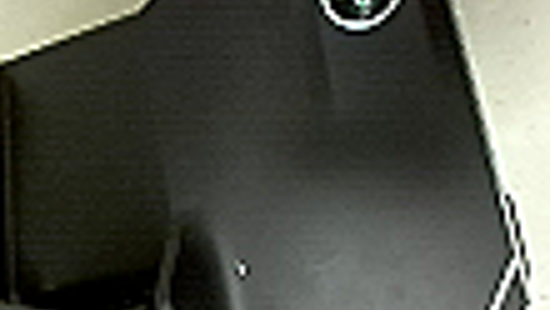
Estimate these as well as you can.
The spot at pixel <32, 142>: how much farther than the spot at pixel <332, 77>? I need it in cm. A rough figure will do. Write numbers in words. Answer: eleven centimetres
What depth does the camera see the spot at pixel <512, 227> at? I need it in cm. A rough figure will do. Write numbers in words. Answer: thirty centimetres
How far back from the lens is the spot at pixel <487, 52>? I need it in cm. A rough figure will do. Write numbers in words. Answer: fifty-six centimetres
